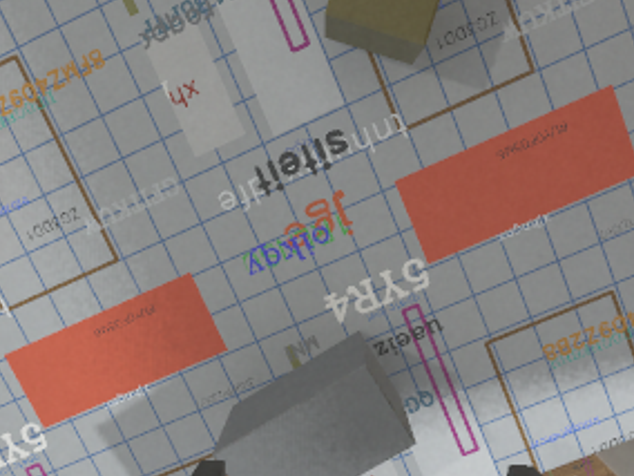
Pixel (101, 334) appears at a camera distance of 28.7 centimetres.
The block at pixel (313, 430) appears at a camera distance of 23.2 centimetres.
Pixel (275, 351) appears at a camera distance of 28.7 centimetres.
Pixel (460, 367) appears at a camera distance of 28.6 centimetres.
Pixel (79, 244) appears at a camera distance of 28.4 centimetres.
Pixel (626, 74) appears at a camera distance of 27.4 centimetres.
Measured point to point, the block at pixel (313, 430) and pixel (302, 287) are 7.3 centimetres apart.
